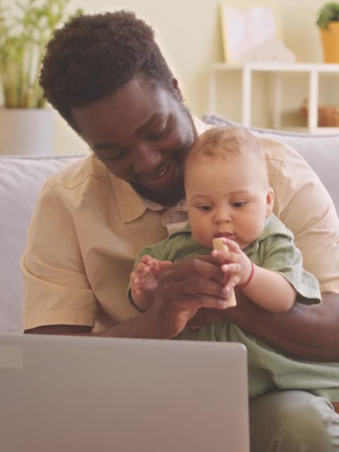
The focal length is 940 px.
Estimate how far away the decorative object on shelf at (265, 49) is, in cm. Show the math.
Opposite edges: (242, 56), (295, 56)
True size ≈ 24.6 cm
Size in the image = 295 − 242 = 53 px
Depth = focal length × true size / size in the image = 940 × 24.6 / 53 = 436.3 cm
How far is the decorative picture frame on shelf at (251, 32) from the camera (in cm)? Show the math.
Opposite edges: (220, 32), (280, 32)
True size ≈ 28.3 cm
Size in the image = 280 − 220 = 60 px
Depth = focal length × true size / size in the image = 940 × 28.3 / 60 = 443.4 cm
